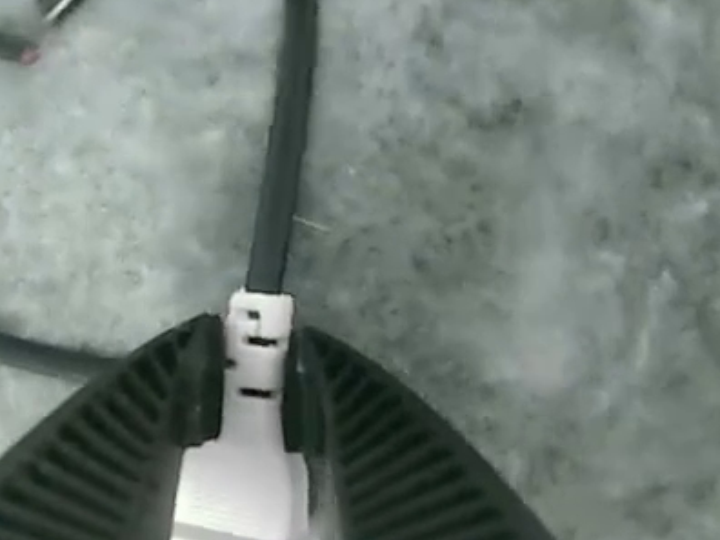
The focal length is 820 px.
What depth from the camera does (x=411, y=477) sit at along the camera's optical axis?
0.10 meters

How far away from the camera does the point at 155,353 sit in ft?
0.39

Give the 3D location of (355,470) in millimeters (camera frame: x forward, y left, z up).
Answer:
(101, 1, -24)

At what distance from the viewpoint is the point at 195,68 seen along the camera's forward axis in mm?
136

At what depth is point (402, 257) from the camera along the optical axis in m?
0.14

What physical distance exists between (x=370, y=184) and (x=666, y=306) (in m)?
0.05

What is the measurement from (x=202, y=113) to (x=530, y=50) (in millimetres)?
55

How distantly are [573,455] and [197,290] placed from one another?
6.8cm

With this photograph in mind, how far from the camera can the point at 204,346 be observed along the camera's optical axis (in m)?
0.12

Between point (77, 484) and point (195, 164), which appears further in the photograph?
point (195, 164)

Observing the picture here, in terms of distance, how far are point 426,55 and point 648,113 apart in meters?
0.04

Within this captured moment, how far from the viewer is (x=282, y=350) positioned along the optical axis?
13.0 cm

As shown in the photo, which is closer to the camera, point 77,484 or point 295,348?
point 77,484

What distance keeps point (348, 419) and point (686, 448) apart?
0.196ft

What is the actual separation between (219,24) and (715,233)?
0.09 meters

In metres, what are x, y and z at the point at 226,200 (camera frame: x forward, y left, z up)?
(0.138, 0.023, 0.012)

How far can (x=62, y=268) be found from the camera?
141 millimetres

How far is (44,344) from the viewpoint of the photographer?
0.14 meters

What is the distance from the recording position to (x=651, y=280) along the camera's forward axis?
0.13 m

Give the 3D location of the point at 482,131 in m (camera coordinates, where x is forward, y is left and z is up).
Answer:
(0.133, -0.020, 0.022)

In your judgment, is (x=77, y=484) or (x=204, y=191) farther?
(x=204, y=191)
